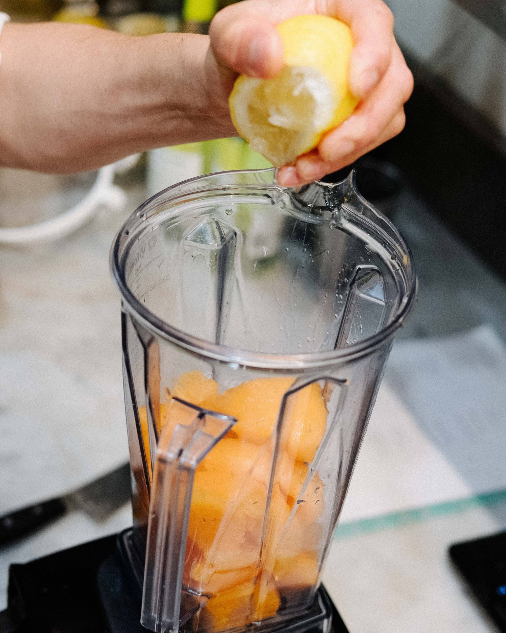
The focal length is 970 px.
depth to the squeezed lemon half (m) ... 0.446
3D dist the point at x=162, y=69 to the squeezed lemon half at x=297, y=91 (m) ... 0.182
real distance the point at x=184, y=267 to the point at x=461, y=5 (m) ... 0.255
the point at x=184, y=267 camera range (m) ... 0.550
